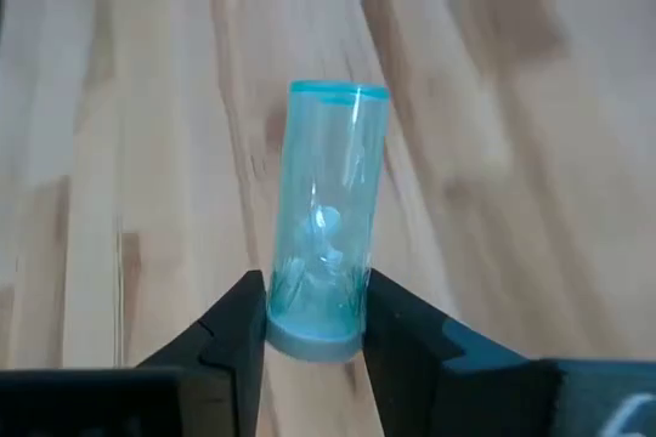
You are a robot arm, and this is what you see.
- the pale greenish bottle long side (mm): 62
- the pale greenish bottle est. width (mm): 23
- lens-to-pale greenish bottle distance (mm): 87
